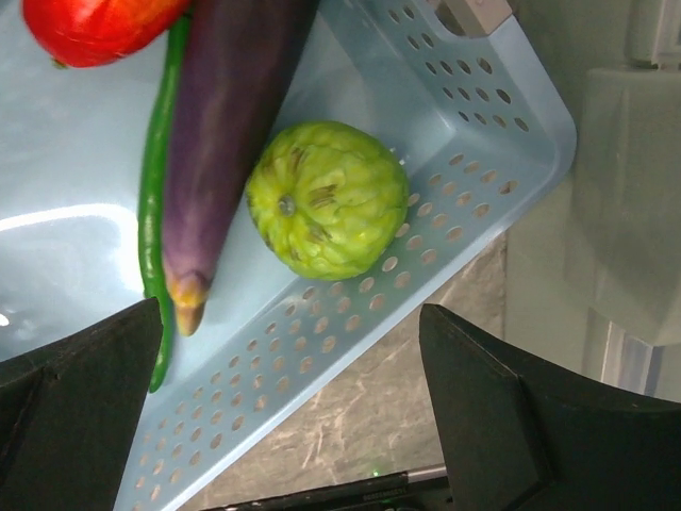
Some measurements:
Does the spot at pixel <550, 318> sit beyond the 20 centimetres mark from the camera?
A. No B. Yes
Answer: B.
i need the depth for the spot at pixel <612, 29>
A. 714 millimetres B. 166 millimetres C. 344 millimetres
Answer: B.
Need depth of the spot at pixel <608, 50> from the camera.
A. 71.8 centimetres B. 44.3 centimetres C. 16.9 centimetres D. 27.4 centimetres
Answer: C.
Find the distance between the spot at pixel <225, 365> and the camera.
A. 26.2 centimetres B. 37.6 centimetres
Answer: A.
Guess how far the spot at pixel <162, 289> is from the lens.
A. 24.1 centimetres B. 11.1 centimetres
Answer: A.
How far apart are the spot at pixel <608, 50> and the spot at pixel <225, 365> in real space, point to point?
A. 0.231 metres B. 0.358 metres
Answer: A.
